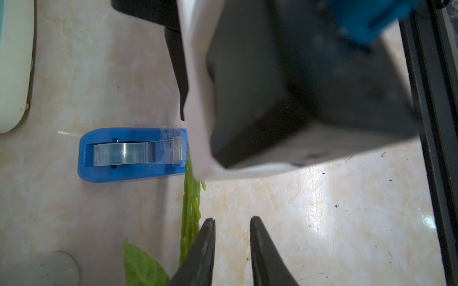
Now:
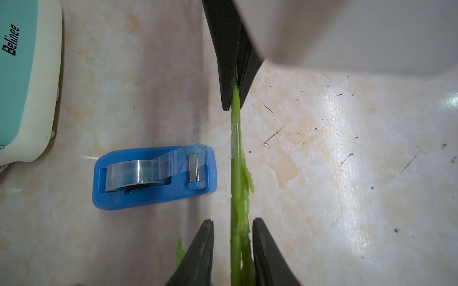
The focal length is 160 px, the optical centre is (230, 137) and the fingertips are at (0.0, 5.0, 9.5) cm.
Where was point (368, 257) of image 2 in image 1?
[314, 225]
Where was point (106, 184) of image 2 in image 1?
[93, 160]
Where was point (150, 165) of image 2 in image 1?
[137, 148]
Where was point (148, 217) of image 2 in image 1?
[131, 191]
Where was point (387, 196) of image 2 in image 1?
[334, 180]
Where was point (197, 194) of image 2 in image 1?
[179, 172]
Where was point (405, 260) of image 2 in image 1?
[339, 228]
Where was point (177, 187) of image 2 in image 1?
[161, 164]
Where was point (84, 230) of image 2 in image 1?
[66, 201]
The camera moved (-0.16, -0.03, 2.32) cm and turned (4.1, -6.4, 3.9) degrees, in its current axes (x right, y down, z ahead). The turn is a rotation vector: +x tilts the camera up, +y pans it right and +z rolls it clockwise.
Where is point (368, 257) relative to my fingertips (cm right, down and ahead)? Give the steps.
Same point in image 1: (314, 225)
Lens distortion: small, but non-square pixels can throw off triangulation
Depth ≈ 15.4 cm
Right of the camera ≈ 13.3 cm
Down from the camera ≈ 10.9 cm
From the fingertips = (right, down, depth) − fingertips = (13.3, 10.9, 15.4) − (0.0, 5.0, 9.5) = (13.3, 5.9, 5.9) cm
Between the fingers? no
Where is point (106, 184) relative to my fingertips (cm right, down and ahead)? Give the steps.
Same point in image 1: (93, 160)
Lens distortion: small
Without the rotation = (93, 160) rotated by (-4.1, 6.4, -3.9) degrees = (122, 178)
Disparity in x = 122 − 106 = 16 px
Pixels from centre = 122 − 230 = -108 px
Depth = (focal length × move right − pixels from centre × move ahead) / disparity = (160 × (-0.16) − (-108) × 2.32) / 16 = (-25.6 − (-250.56)) / 16 = 224.96 / 16 = 14.1 cm
Right of the camera ≈ -11.0 cm
Down from the camera ≈ 3.9 cm
From the fingertips = (right, down, depth) − fingertips = (-11.0, 3.9, 14.1) − (0.0, 5.0, 9.5) = (-11.0, -1.1, 4.6) cm
Between the fingers? no
